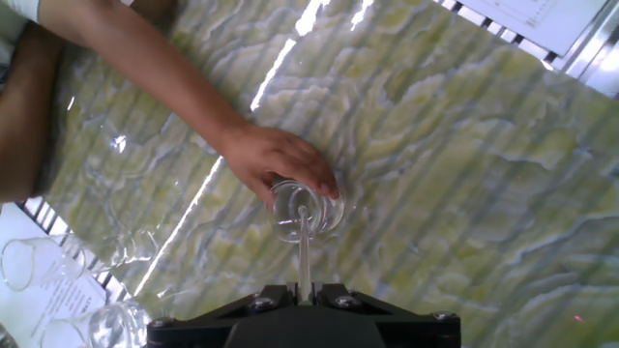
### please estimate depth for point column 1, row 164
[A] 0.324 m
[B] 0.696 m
[B] 0.696 m

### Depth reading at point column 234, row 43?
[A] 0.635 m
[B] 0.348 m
[A] 0.635 m

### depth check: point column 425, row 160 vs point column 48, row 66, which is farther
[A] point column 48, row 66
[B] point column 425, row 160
[A] point column 48, row 66

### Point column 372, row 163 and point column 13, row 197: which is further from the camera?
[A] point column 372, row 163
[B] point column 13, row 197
[B] point column 13, row 197

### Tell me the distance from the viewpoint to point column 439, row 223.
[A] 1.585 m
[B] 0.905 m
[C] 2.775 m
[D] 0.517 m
[D] 0.517 m

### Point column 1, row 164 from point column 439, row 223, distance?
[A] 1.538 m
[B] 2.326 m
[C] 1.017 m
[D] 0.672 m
[D] 0.672 m

